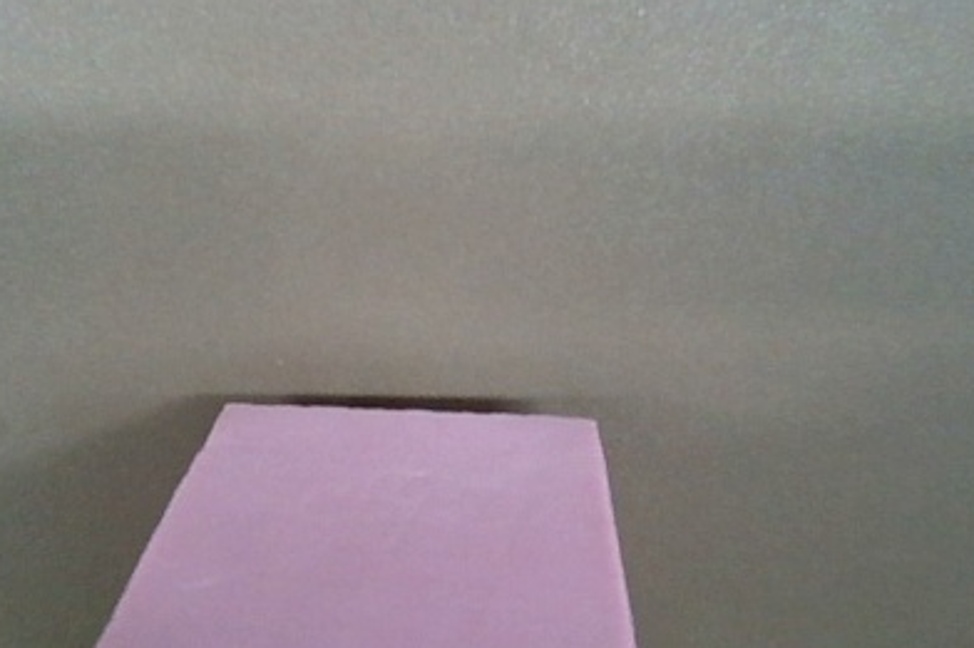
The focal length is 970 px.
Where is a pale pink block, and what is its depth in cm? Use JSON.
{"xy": [376, 599], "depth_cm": 10.8}
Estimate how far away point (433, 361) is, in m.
0.164
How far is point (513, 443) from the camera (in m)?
0.142
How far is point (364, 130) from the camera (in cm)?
15.2
